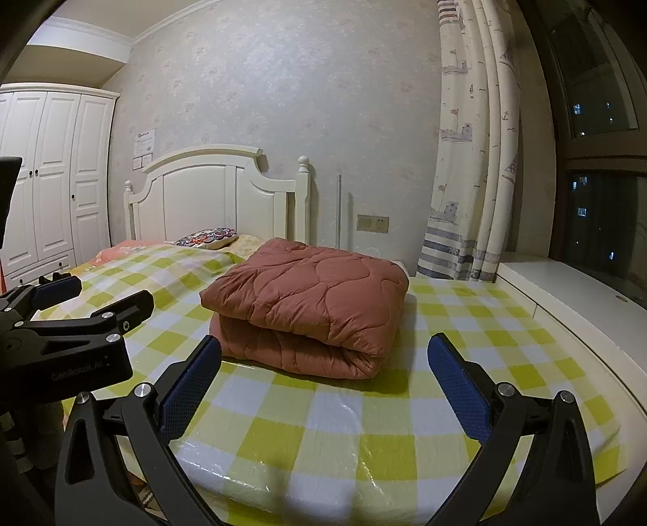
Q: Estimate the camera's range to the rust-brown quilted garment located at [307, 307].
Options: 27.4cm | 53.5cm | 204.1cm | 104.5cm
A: 27.4cm
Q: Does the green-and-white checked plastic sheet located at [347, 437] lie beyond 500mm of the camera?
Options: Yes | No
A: No
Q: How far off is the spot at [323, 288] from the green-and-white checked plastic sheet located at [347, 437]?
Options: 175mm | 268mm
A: 175mm
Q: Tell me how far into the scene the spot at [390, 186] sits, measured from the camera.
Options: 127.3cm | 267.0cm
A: 127.3cm
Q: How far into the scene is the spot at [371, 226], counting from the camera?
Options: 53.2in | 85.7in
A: 53.2in
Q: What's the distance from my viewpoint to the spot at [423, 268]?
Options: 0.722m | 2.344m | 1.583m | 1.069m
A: 1.069m
